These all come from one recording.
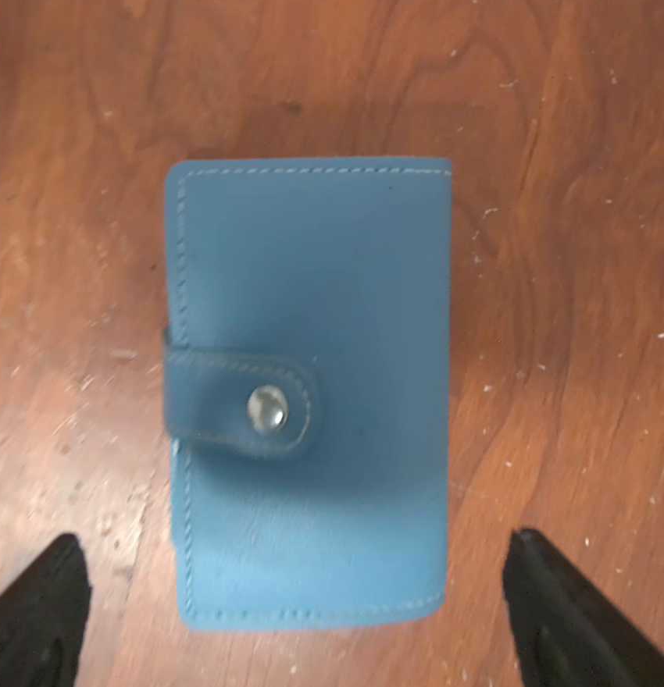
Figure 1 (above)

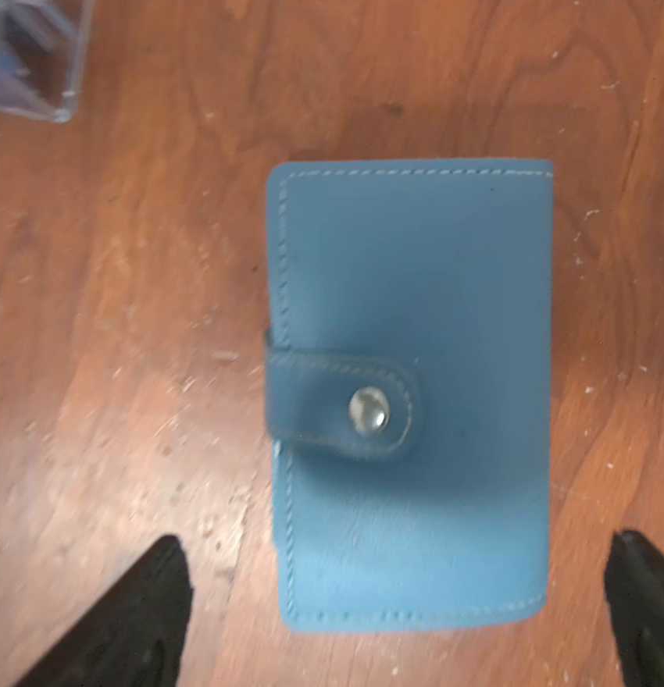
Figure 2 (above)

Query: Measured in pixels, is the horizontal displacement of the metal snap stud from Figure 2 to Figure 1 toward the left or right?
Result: left
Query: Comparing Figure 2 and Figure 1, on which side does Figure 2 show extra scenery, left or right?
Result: left
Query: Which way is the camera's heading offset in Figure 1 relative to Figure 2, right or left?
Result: right
